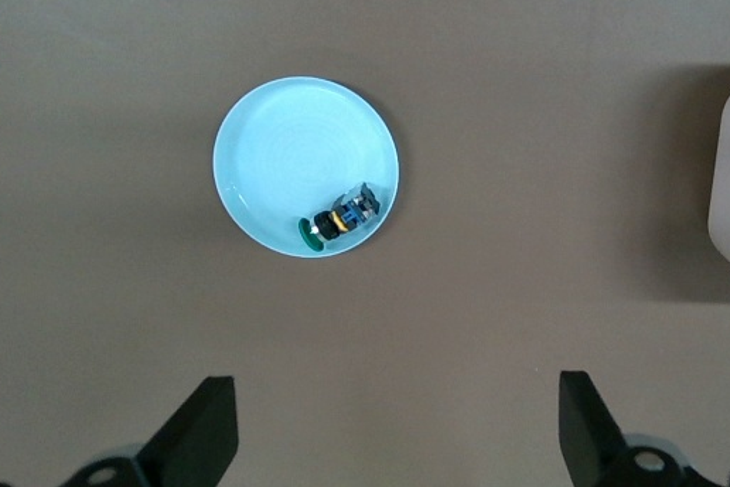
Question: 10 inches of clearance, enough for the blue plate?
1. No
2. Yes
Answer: 2. Yes

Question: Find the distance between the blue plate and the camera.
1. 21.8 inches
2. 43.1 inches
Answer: 1. 21.8 inches

